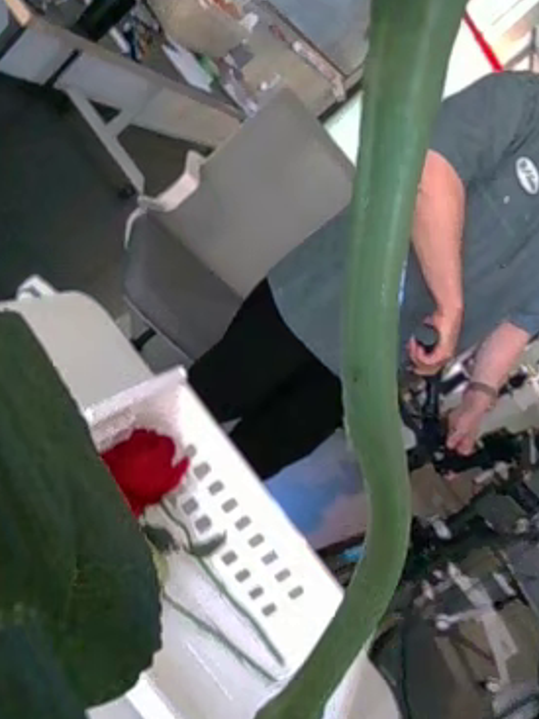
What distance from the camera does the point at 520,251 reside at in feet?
4.85

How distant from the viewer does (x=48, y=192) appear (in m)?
2.92

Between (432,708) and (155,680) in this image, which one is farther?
(432,708)

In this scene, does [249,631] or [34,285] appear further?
[34,285]

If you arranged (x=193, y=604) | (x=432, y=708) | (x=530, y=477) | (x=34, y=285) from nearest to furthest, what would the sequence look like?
(x=193, y=604) → (x=530, y=477) → (x=34, y=285) → (x=432, y=708)

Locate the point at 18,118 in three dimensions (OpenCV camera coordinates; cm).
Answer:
(-99.6, -95.2, 313.6)

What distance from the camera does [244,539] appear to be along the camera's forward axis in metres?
0.85

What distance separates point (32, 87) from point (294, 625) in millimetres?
3145

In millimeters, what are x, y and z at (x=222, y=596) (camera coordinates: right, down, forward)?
(-53, 266, 841)

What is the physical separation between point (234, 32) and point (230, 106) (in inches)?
11.98

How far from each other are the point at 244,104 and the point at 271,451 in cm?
173.7

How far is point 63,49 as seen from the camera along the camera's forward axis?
330.4 cm

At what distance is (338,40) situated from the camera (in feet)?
14.36

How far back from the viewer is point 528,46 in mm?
4959

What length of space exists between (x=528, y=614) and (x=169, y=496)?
346.6 centimetres

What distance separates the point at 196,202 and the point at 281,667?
5.249ft

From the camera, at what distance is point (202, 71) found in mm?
2801

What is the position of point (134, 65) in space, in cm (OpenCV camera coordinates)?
(-36.5, -79.0, 214.6)

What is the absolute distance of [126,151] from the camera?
3.74 metres

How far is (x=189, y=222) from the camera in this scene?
2253 mm

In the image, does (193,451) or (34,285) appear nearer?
(193,451)

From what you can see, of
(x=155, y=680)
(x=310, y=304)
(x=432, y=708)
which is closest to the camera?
(x=155, y=680)

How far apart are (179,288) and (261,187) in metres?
0.41
